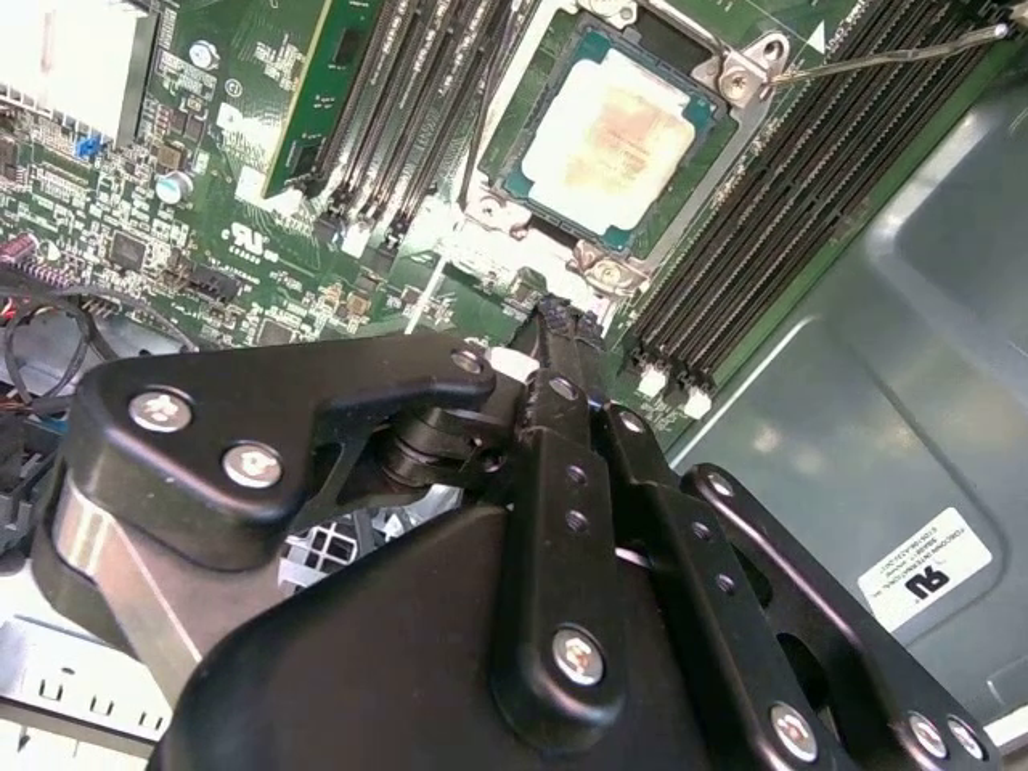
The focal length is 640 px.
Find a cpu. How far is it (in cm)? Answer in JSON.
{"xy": [619, 142], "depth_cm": 19.4}
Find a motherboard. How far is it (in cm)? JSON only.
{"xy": [185, 193], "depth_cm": 21.3}
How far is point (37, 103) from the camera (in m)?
0.195
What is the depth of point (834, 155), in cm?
19.9
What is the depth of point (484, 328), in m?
0.241
